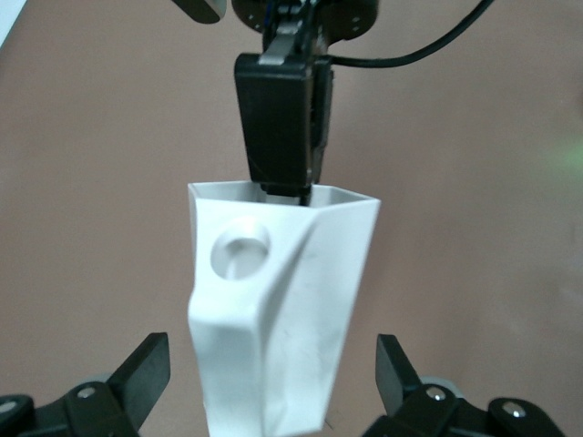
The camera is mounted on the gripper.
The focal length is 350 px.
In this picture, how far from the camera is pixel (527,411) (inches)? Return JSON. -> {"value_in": 3.7}
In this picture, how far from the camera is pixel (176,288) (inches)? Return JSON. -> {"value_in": 20.4}
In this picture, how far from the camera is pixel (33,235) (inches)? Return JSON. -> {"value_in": 20.2}
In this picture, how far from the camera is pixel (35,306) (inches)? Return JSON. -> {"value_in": 19.8}
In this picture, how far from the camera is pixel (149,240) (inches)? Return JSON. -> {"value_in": 20.6}
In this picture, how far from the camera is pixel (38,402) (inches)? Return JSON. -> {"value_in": 19.2}
